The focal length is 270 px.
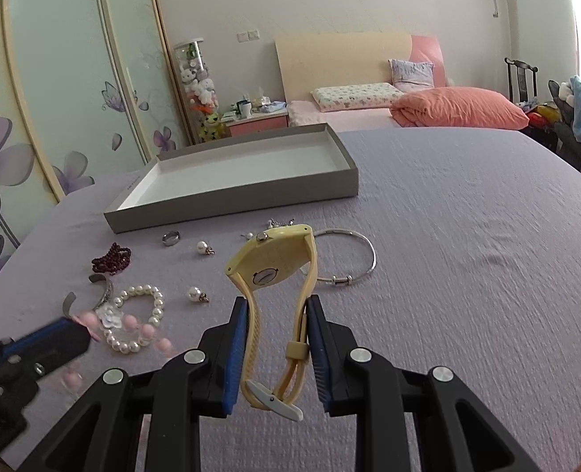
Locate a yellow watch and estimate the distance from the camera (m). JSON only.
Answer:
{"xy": [274, 258], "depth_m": 0.132}

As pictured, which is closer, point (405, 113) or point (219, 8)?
point (405, 113)

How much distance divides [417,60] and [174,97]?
6.931 feet

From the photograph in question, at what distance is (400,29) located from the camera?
173.4 centimetres

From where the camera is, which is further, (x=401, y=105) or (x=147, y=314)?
(x=401, y=105)

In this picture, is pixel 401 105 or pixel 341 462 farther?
pixel 401 105

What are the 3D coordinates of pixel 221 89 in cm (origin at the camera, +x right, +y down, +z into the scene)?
(-56.5, -123.6, 201.3)

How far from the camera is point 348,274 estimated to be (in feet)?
0.714

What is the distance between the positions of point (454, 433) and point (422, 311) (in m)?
0.143

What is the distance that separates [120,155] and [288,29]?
162.6 cm

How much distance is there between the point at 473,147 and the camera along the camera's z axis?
39.4 cm

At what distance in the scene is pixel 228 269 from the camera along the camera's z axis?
0.130 m

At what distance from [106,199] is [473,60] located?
10.148 feet

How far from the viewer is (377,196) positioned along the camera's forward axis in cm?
30.1

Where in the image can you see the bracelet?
[132,329]

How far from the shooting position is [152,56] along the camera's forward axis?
4.931 ft

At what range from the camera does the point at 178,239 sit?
288 mm

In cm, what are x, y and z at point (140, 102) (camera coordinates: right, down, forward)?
(-92.7, -84.2, 137.5)

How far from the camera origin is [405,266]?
0.214m
